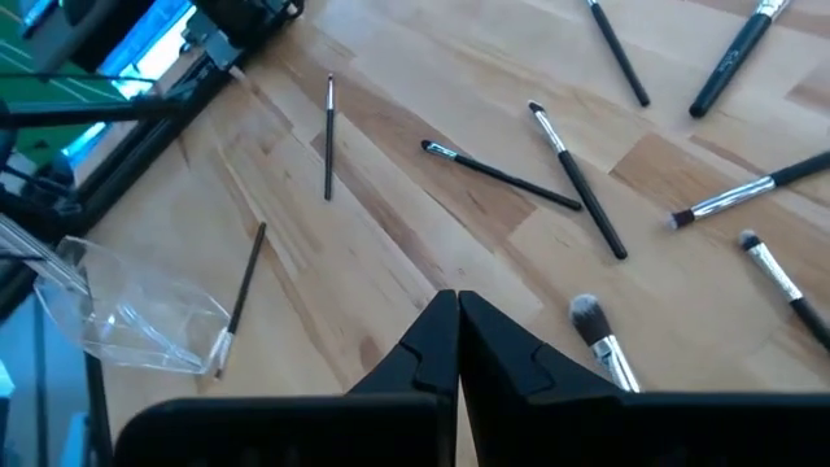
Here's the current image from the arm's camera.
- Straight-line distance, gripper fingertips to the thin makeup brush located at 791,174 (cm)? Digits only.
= 21.8
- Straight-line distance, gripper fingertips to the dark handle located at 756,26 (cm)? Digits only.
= 27.7
